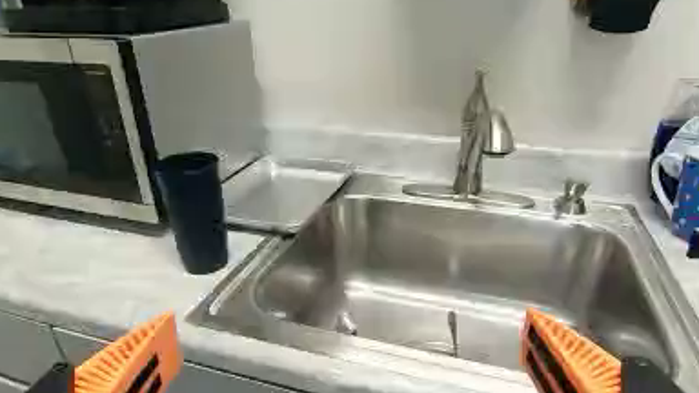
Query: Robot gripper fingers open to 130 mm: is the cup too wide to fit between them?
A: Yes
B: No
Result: B
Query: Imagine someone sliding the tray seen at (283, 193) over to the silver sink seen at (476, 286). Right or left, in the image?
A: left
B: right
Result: B
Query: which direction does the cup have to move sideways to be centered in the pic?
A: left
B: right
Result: B
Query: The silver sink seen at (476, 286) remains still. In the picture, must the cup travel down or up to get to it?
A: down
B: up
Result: A
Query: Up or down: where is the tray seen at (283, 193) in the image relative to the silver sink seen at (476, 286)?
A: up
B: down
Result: A
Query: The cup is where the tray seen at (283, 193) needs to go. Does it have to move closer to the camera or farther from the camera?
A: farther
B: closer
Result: B
